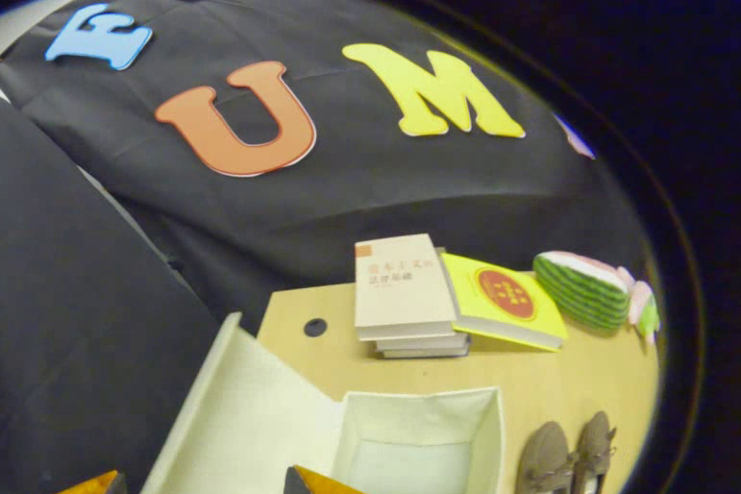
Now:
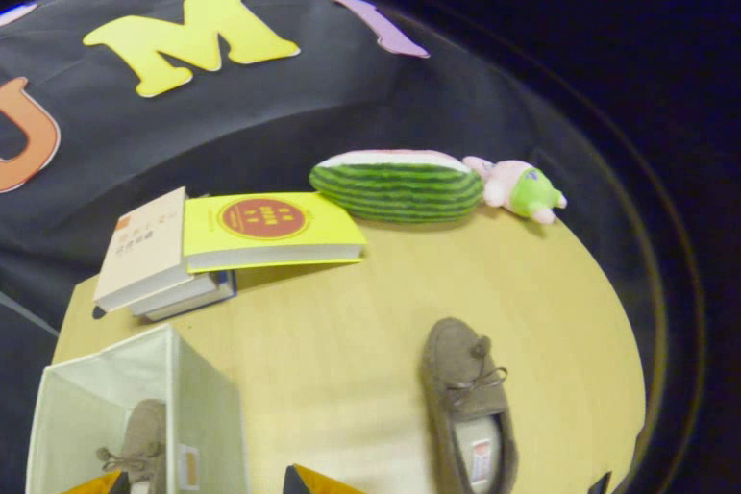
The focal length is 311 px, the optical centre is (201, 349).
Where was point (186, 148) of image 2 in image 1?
[432, 196]
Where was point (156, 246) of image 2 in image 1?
[420, 292]
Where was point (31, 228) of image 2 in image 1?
[251, 221]
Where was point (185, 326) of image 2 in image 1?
[421, 371]
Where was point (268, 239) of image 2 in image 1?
[515, 318]
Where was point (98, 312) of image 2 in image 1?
[313, 330]
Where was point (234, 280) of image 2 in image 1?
[471, 342]
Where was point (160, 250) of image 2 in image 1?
[426, 298]
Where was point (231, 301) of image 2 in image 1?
[462, 359]
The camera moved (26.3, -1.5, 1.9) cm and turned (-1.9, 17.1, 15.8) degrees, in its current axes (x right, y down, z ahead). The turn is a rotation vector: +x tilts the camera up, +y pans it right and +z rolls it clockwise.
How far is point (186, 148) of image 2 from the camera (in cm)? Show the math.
Same point in image 1: (432, 196)
Lens distortion: too large to triangulate
Depth by eye: about 51.8 cm
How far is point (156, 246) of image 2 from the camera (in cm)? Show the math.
Same point in image 1: (420, 292)
Lens distortion: too large to triangulate
Depth by eye: about 45.2 cm
